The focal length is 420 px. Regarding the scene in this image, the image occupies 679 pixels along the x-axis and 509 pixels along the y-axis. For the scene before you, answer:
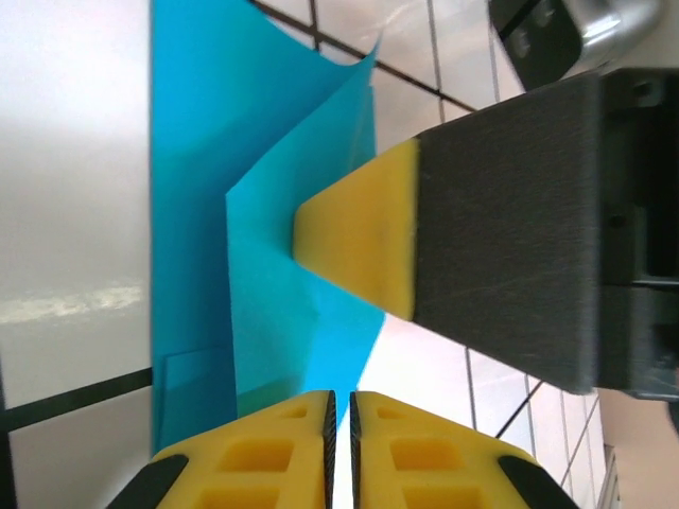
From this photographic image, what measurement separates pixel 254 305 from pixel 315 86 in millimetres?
79

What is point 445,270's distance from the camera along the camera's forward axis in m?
0.080

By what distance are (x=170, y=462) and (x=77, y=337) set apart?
0.037 meters

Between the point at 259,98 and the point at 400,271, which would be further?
the point at 259,98

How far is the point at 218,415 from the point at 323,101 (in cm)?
10.6

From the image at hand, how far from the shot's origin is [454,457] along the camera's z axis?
0.068m

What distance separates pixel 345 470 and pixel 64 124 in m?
0.129

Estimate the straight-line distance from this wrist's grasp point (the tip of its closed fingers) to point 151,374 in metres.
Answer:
0.044

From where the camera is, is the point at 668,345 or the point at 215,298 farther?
the point at 215,298

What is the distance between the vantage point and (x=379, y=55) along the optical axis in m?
0.180

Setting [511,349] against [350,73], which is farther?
[350,73]

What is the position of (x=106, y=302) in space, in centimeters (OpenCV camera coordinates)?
(-4.9, 1.0, 8.8)

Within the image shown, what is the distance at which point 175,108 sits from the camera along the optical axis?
10.3 cm

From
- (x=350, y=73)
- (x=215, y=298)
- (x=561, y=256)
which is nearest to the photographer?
(x=561, y=256)

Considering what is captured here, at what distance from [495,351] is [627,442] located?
0.683m

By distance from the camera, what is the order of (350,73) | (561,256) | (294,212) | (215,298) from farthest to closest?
(350,73) > (294,212) > (215,298) > (561,256)

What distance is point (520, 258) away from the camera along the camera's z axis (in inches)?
2.93

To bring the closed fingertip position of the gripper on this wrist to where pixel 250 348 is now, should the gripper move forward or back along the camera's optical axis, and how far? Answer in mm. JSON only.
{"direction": "forward", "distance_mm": 20}

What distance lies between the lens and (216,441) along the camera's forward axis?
0.225ft

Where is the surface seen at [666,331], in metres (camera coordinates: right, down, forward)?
(0.067, 0.015, 0.085)

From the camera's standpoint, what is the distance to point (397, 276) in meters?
0.083

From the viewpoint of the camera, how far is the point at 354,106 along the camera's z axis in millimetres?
159

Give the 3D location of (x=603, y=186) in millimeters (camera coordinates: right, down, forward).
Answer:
(53, -14, 84)

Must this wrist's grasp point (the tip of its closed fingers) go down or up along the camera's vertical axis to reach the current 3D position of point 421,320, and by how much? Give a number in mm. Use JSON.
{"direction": "up", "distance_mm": 22}

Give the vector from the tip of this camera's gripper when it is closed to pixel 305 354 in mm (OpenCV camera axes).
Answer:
(-11, -4, 36)

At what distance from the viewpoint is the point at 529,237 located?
0.074 meters
